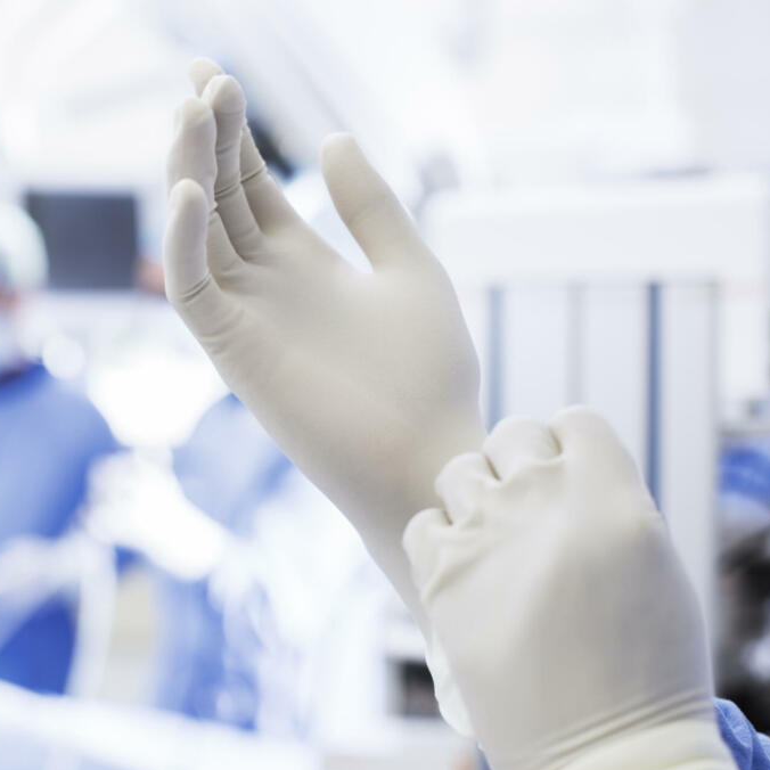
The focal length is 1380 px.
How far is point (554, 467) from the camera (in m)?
1.324
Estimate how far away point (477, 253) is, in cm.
179.2
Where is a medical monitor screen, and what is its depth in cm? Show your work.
Position in the image: (88, 238)
Endpoints: (41, 191), (133, 285)
Span in the image = √((133 − 41)² + (285 − 191)²) = 132 px
Physical span ≈ 32.6 cm
Distance = focal length × physical span ÷ span in the image = 1380 × 32.6 ÷ 132 = 340.8 cm
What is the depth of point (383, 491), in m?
1.371
